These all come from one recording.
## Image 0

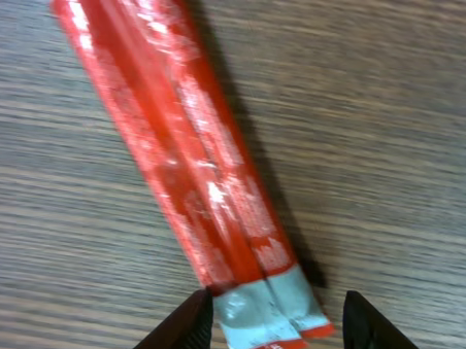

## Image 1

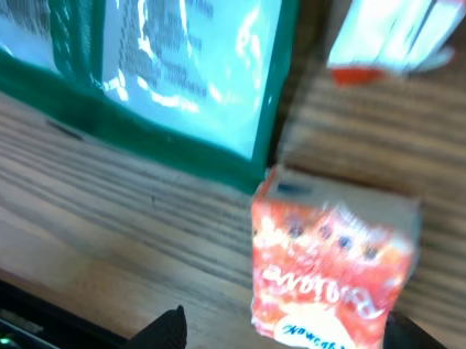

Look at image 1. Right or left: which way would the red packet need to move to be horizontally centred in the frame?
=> Left.
